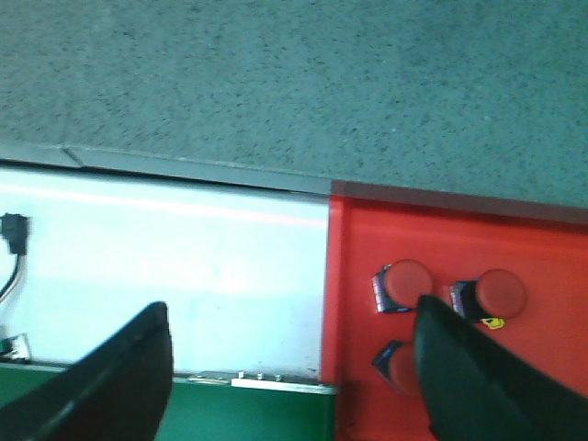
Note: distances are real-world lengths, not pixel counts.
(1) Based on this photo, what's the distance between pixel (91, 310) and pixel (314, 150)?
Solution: 25.1 cm
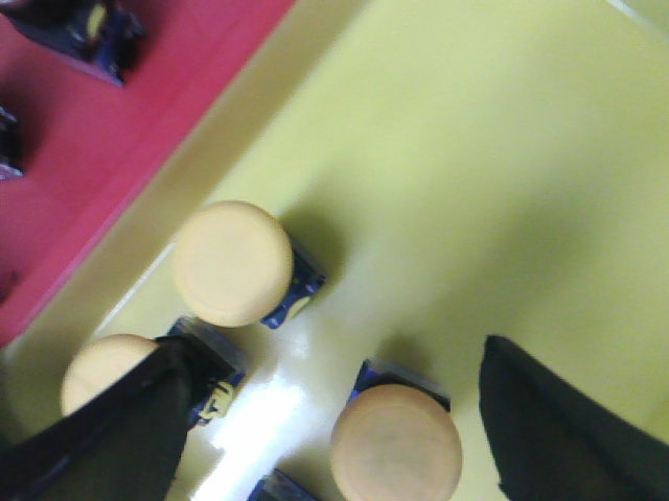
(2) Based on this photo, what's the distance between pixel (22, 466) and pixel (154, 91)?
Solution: 20.9 cm
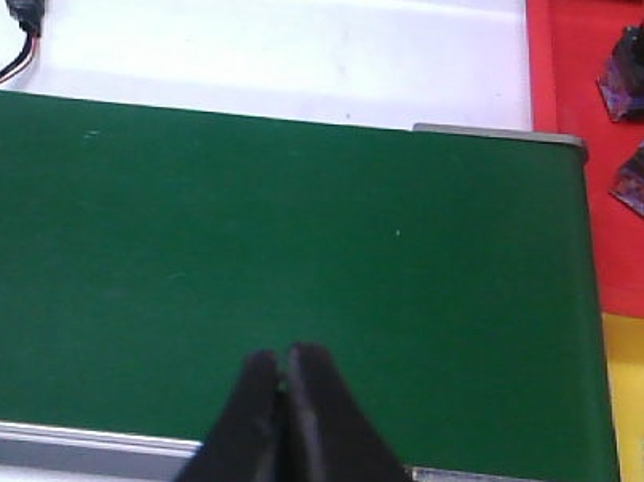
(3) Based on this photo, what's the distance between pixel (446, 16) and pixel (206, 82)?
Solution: 15.5 cm
